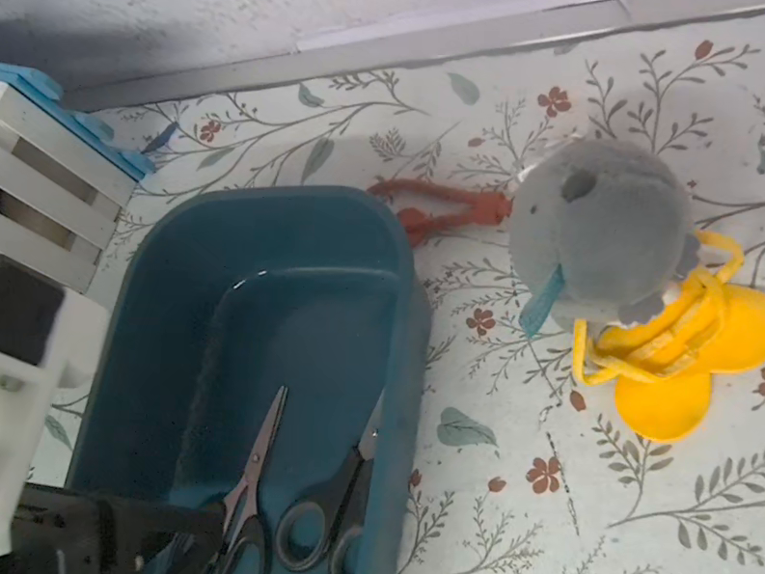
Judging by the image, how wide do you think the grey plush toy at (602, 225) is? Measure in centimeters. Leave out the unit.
7.5
